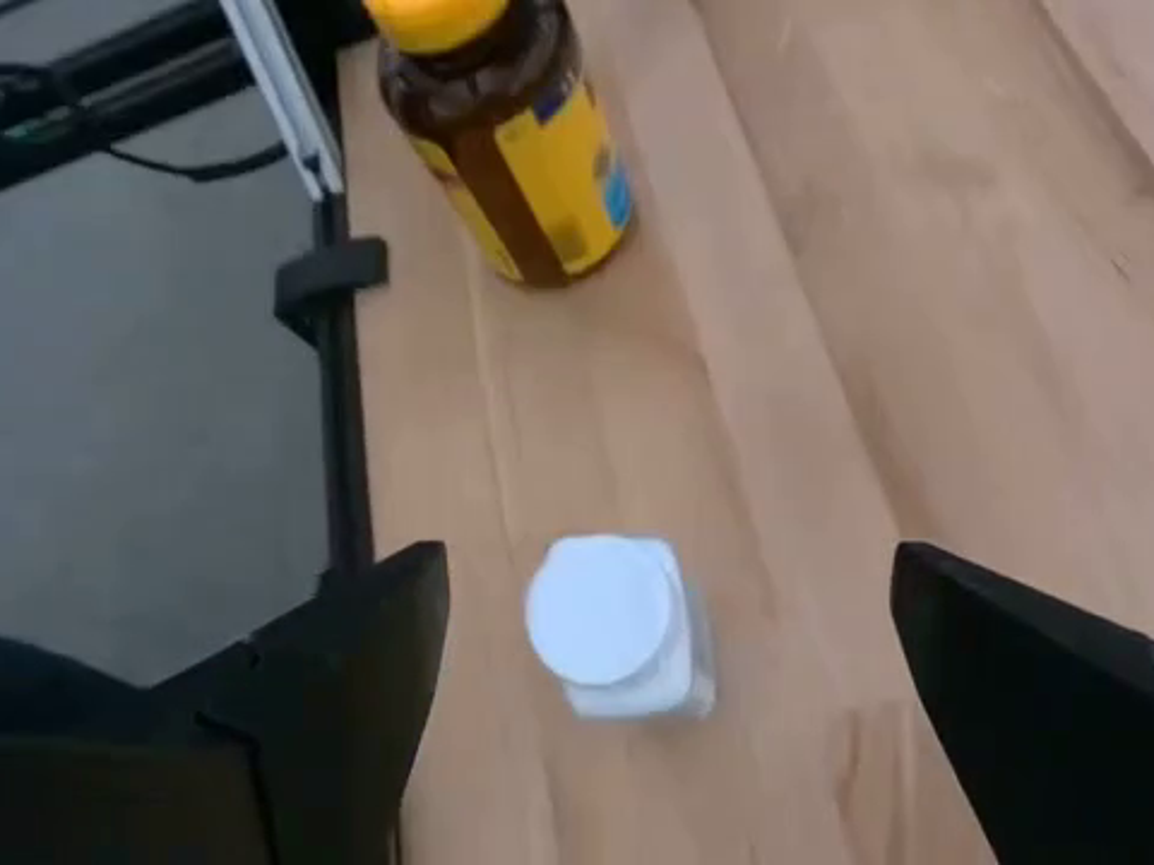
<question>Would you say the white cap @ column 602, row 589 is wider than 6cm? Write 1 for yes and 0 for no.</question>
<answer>0</answer>
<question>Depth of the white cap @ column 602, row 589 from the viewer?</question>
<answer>Roughly 20.3cm.</answer>
